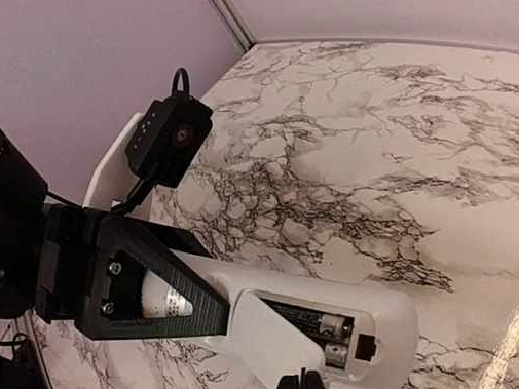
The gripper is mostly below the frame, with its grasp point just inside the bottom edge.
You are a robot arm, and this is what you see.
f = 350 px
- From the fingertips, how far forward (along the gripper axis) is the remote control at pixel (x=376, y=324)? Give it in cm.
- The approach-axis offset between the TCP and the remote control at pixel (x=376, y=324) is 3.1 centimetres.
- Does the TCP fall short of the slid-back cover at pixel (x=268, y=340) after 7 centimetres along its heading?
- Nope
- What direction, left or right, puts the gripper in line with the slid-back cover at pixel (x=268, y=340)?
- To grasp the slid-back cover at pixel (x=268, y=340), the jaws have to slide left.
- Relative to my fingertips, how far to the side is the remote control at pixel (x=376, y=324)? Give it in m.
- I need to move sideways to line up with the remote control at pixel (x=376, y=324), and the move is 0.029 metres to the right.
